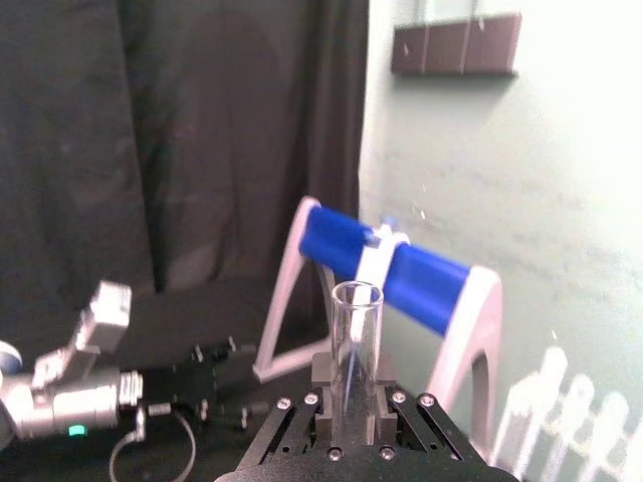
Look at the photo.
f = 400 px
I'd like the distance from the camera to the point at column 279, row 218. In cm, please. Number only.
89.7

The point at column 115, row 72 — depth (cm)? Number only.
63.2

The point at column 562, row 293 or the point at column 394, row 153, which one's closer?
point at column 562, row 293

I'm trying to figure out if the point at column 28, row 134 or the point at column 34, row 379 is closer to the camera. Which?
point at column 34, row 379

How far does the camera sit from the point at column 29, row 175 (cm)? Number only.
62.3

